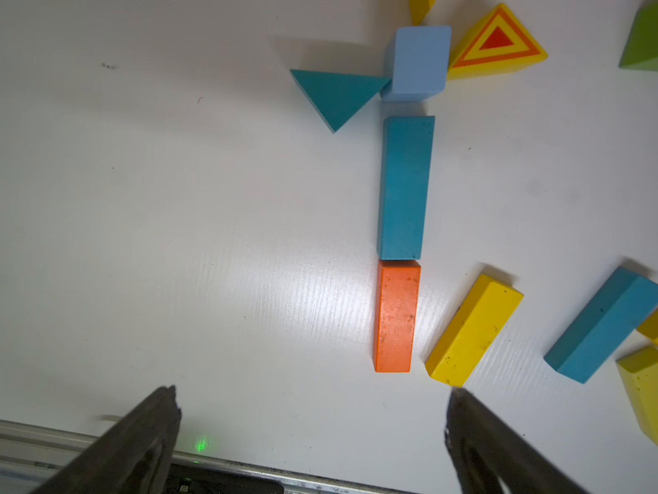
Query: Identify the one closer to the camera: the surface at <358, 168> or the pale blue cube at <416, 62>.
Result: the pale blue cube at <416, 62>
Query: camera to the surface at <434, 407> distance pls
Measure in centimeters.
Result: about 26.5 cm
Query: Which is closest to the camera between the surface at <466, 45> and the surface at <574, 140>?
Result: the surface at <466, 45>
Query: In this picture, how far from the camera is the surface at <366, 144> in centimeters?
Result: about 19.4 cm
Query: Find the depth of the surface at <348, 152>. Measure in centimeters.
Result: about 19.5 cm
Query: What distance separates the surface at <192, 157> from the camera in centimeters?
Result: about 19.2 cm
